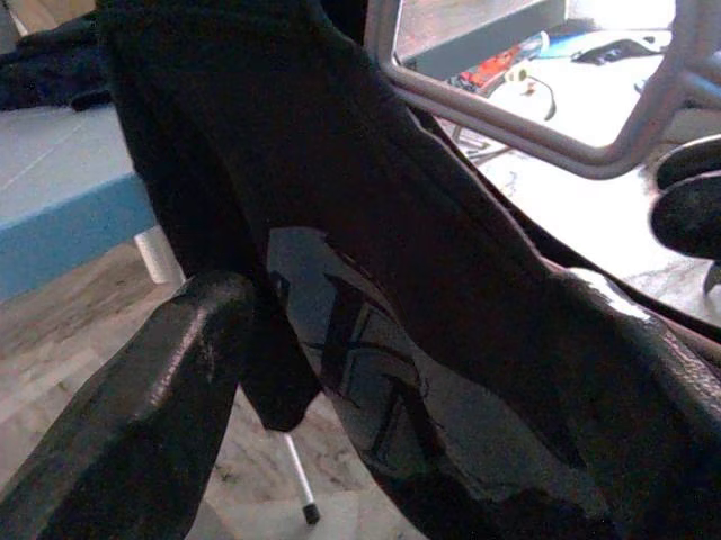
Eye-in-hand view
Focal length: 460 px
Prompt: How far away from the viewer does the spot at (x=268, y=504) sit? Answer in centimeters.
Response: 86.1 centimeters or so.

Prompt: Which is the more faraway one, the spot at (x=179, y=497) or the spot at (x=668, y=218)?
Response: Farther: the spot at (x=668, y=218)

Prompt: If I'm looking through this camera, how far away is the spot at (x=637, y=450)? Answer in centimeters.
Response: 6.7 centimeters.

Prompt: Find the distance between the spot at (x=231, y=387) and the camera. Answer in centimeters.
Response: 8.0 centimeters from the camera.

Prompt: how far away is the spot at (x=477, y=59) from the camera in this shot
Answer in centimeters.
Response: 54.4 centimeters.

Prompt: How far is the spot at (x=650, y=351) from me, looking through this camera? Answer in centimeters.
Response: Its depth is about 6.8 centimeters.

